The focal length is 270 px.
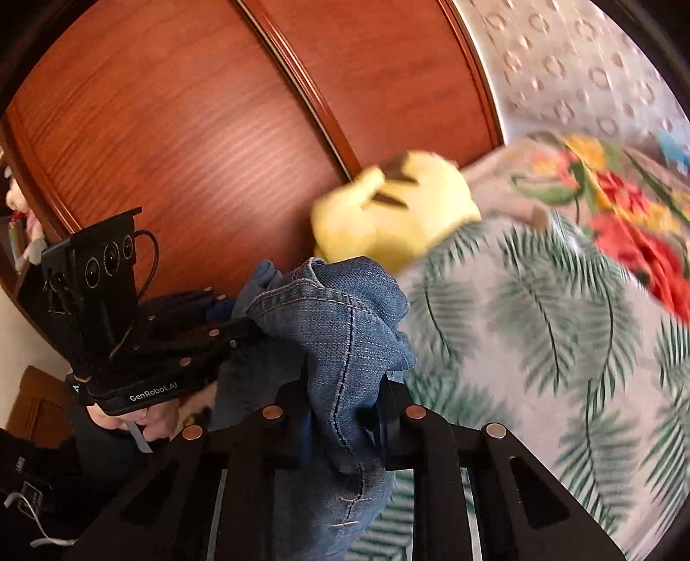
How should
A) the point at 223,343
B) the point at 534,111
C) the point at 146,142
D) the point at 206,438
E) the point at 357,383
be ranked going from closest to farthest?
the point at 206,438
the point at 357,383
the point at 223,343
the point at 146,142
the point at 534,111

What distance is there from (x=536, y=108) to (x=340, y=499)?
2.077 m

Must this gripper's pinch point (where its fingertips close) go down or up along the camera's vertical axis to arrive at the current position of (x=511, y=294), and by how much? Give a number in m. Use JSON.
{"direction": "up", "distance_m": 0.037}

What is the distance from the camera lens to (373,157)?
0.649 metres

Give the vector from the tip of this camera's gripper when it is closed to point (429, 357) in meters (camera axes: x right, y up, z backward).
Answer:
(0.061, -0.007, -0.051)

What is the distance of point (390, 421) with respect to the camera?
0.248 ft

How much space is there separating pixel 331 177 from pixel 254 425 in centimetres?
67.7

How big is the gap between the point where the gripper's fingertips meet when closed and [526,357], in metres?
0.122

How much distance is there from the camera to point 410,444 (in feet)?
0.222

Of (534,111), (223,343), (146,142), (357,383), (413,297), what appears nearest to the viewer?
(357,383)

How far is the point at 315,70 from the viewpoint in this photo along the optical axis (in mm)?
469

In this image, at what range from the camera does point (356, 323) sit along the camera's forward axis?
8.9 centimetres

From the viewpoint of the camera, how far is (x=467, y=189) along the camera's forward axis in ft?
1.585

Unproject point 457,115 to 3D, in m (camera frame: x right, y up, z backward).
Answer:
(0.396, 0.614, -0.700)

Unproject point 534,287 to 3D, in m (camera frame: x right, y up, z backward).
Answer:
(0.153, 0.007, -0.172)

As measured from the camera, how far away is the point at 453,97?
2.170 ft

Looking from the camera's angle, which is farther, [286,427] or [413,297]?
[413,297]

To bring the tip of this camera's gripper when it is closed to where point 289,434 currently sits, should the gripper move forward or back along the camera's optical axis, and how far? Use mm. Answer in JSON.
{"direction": "back", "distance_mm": 58}

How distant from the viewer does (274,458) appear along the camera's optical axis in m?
0.063

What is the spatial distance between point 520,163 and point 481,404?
0.814 meters

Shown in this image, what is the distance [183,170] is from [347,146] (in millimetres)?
402

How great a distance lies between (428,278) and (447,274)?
0.017 metres

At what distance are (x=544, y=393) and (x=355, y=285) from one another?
13.8 cm

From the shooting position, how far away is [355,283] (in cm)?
9.9

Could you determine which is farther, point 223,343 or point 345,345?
point 223,343

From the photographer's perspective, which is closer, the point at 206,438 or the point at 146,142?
the point at 206,438

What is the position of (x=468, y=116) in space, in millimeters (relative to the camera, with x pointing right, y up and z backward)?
(454, 637, -722)
